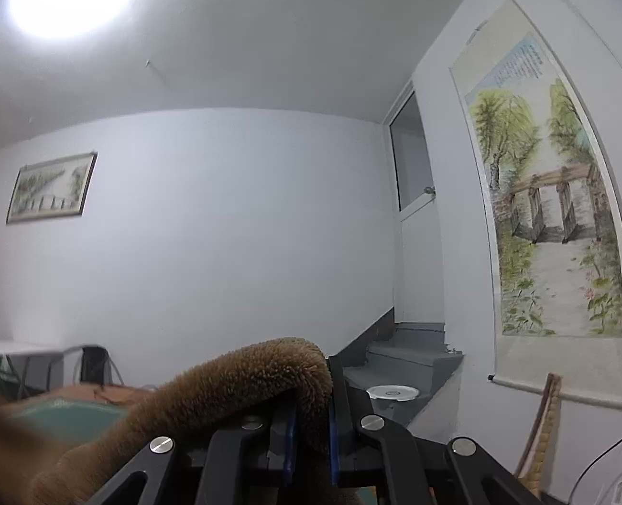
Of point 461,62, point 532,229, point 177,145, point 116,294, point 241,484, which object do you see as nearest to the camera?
point 241,484

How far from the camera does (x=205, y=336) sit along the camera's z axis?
2.081 meters

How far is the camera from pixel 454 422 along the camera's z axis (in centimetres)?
134.6

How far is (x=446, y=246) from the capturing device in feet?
5.661

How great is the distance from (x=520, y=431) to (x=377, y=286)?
1663 millimetres

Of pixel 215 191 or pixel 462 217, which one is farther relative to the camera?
pixel 215 191

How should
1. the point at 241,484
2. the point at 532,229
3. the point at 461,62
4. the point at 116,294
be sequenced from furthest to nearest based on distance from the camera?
the point at 116,294, the point at 461,62, the point at 532,229, the point at 241,484

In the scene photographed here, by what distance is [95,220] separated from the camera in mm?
2096

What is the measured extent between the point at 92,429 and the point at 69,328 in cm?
215.7

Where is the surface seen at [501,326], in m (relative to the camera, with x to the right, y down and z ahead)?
(0.906, 0.325, 1.155)

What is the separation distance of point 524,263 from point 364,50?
1.912 meters

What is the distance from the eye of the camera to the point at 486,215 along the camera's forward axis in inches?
52.14

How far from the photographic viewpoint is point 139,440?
0.064 metres

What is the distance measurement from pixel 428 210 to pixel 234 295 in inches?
62.33

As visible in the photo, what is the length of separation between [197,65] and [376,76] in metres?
1.490

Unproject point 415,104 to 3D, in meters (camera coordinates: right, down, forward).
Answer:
(0.911, -1.347, 2.280)

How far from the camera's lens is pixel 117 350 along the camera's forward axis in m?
1.915

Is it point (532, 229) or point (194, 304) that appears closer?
point (532, 229)

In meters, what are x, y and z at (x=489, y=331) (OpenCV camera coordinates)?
(0.892, 0.368, 1.237)

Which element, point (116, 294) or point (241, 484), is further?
point (116, 294)

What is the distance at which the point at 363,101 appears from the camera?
2503mm

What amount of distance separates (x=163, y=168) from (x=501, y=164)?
2.494 metres

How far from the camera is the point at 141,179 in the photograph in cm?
224.7
